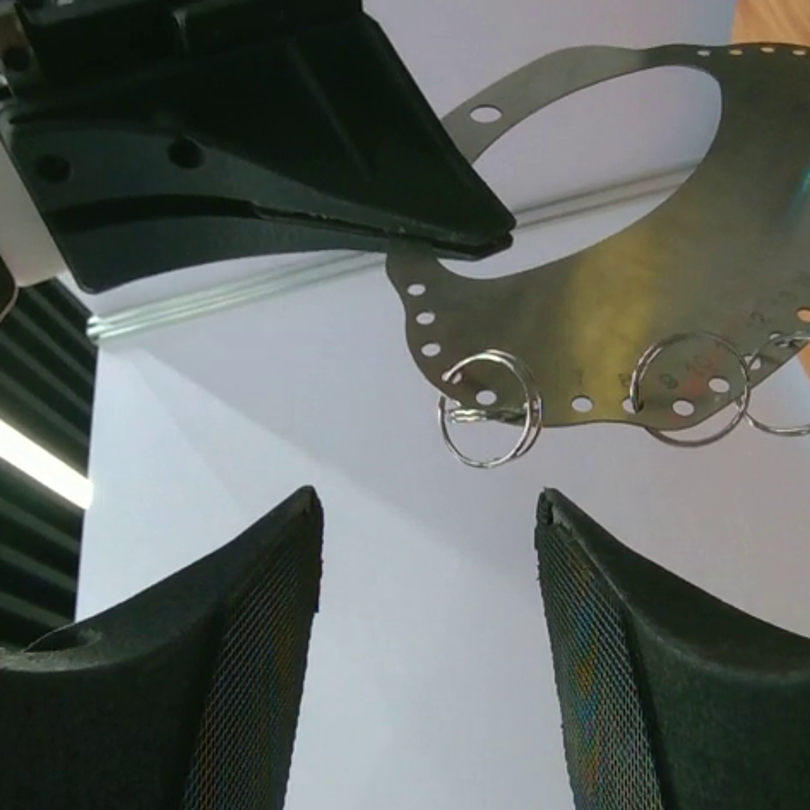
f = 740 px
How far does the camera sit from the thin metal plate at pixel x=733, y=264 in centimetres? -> Approximately 16.4 centimeters.
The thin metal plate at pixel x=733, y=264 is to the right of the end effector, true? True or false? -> True.
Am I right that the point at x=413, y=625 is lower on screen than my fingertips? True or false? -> True.
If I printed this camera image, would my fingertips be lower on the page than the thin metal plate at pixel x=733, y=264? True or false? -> True.
